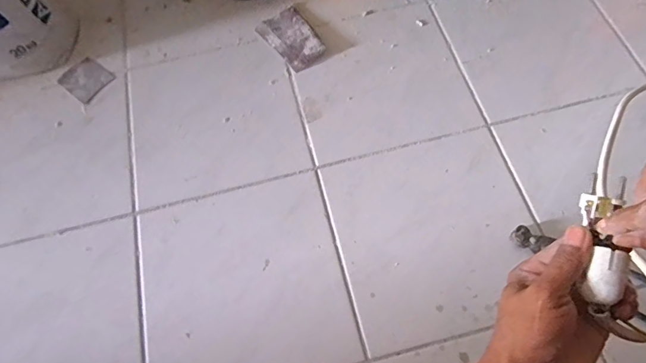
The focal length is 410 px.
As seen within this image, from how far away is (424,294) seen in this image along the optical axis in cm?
58.3

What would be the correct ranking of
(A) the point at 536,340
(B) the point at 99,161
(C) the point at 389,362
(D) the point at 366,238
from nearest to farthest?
(A) the point at 536,340
(C) the point at 389,362
(D) the point at 366,238
(B) the point at 99,161

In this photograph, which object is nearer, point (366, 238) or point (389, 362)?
point (389, 362)

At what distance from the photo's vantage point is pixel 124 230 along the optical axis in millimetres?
648

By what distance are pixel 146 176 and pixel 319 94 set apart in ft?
1.085

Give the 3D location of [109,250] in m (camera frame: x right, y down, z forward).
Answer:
(-0.332, 0.107, 0.634)

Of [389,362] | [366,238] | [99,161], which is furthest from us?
[99,161]

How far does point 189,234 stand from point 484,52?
0.610 m

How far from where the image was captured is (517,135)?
67.9 cm

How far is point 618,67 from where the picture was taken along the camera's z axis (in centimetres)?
73.3

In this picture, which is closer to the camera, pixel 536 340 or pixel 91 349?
pixel 536 340

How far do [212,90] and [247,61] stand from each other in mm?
88

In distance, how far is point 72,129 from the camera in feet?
2.416

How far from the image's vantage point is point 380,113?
28.12 inches

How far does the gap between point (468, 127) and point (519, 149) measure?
0.287 ft

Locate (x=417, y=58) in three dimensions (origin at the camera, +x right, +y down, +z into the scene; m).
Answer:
(0.176, -0.227, 0.754)

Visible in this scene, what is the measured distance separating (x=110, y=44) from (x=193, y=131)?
283 mm

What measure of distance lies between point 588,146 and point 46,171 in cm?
91.6

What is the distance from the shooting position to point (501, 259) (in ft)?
1.937

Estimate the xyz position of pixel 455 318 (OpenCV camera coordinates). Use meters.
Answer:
(0.185, 0.191, 0.569)

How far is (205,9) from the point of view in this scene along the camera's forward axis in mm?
834

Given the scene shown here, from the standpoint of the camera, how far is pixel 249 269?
61.3 cm
